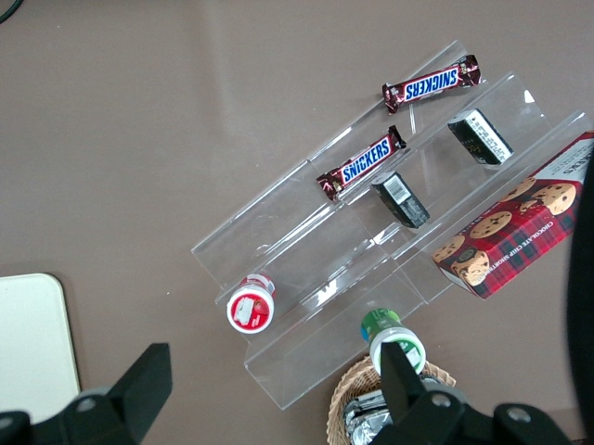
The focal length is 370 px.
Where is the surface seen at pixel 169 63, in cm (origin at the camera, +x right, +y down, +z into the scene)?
(-20.3, -23.9, 56.5)

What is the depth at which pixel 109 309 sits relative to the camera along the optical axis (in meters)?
0.600

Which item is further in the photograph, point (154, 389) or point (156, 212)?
point (156, 212)

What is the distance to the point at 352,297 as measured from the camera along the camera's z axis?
1.671ft

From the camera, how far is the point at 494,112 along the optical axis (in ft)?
1.784

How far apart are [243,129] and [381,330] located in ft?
1.208

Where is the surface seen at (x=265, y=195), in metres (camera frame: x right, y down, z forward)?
(-0.058, -0.039, 0.582)

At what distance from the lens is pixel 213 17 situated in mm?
559

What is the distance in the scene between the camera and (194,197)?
584 mm

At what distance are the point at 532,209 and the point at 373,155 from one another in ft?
0.657

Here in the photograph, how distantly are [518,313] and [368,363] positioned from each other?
26.2 centimetres

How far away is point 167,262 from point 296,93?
33.9 centimetres

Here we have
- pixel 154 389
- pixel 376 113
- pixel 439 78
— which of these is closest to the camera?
pixel 154 389

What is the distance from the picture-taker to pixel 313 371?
1.707 feet

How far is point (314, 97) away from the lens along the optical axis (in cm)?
57.5

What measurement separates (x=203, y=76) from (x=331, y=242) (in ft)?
1.071

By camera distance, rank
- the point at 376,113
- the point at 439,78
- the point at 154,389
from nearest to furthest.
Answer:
the point at 154,389, the point at 439,78, the point at 376,113

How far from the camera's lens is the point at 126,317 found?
23.73 inches

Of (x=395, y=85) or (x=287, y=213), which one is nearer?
(x=395, y=85)

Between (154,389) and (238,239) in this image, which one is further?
(238,239)

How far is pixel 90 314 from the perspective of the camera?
60.1 cm

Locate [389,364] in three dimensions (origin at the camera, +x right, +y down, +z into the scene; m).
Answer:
(0.029, 0.049, 0.125)

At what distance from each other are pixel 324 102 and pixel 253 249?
0.258 meters
